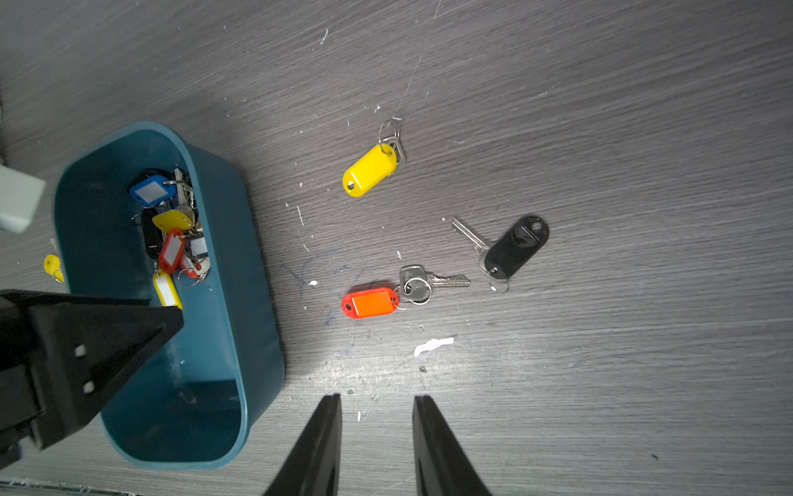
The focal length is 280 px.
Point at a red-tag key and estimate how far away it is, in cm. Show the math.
Pixel: (370, 304)
Opposite edges: (341, 307), (398, 298)
Apparent size = √((398 - 341)² + (307 - 298)²) = 58 px
Real size ≈ 5.0 cm
Depth = focal length × real size / apparent size = 280 × 5.0 / 58 = 24.1 cm
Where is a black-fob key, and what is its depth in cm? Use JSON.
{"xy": [514, 251], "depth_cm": 19.6}
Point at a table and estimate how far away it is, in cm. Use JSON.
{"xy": [601, 85], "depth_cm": 17.6}
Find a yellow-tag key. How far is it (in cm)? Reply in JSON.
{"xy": [370, 170], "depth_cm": 21.5}
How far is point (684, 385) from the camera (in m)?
0.176
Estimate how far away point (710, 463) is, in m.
0.175
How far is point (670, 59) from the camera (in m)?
0.165
